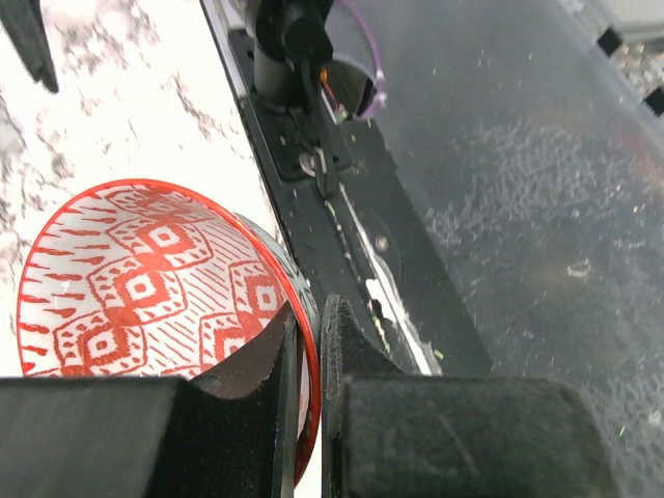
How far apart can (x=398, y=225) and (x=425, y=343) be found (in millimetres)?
108

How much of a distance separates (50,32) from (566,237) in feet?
1.785

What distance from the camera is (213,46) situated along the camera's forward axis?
42.5cm

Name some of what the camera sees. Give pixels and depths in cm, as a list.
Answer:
- red patterned bowl (146, 281): 17.0 cm

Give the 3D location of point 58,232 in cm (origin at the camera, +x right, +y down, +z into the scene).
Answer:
(-9.6, -0.7, 13.9)

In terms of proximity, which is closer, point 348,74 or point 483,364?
point 483,364

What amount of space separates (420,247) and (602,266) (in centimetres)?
18.9

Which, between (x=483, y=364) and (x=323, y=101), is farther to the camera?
(x=323, y=101)

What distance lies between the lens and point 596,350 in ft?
1.152

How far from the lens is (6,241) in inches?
11.72

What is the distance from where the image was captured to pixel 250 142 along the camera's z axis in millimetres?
383

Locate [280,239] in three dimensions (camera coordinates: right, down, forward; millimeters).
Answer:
(-46, -13, 340)

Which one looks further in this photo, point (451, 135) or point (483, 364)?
point (451, 135)

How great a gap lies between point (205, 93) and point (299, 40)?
137 mm

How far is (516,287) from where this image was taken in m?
0.363

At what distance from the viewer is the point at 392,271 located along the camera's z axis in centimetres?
34.6

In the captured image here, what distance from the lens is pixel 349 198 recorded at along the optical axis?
368mm

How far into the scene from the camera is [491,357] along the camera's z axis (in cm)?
32.9
